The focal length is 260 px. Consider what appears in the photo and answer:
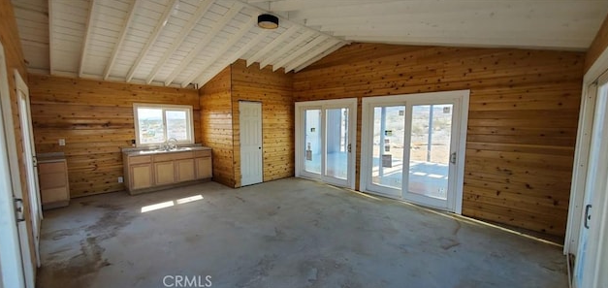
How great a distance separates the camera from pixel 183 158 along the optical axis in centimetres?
577

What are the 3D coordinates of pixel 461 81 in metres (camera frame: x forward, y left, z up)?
(3.99, -2.45, 0.97)

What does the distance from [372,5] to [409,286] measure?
3012 mm

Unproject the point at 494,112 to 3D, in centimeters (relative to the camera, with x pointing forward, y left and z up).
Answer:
(372, -276, 45)

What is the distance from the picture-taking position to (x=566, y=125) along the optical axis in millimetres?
3234

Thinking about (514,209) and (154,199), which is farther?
(154,199)

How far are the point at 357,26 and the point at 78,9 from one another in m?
3.73

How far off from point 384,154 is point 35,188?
5.63 meters

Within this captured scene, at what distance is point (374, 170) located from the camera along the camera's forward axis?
5.27 metres

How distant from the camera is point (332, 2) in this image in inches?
123

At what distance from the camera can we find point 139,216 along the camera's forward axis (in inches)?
160

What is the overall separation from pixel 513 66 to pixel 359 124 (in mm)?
2599

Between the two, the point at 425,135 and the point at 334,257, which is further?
the point at 425,135

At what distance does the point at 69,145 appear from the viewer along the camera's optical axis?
4936 mm

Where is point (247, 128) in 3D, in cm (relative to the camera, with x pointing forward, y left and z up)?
(585, 128, 35)

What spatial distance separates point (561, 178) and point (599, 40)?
1796 mm

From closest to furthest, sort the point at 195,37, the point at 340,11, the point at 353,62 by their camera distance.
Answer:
the point at 340,11 < the point at 195,37 < the point at 353,62

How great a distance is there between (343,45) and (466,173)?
340cm

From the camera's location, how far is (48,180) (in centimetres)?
434

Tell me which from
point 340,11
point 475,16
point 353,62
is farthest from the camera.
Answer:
point 353,62

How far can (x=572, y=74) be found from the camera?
316 centimetres

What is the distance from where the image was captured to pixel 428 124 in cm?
443
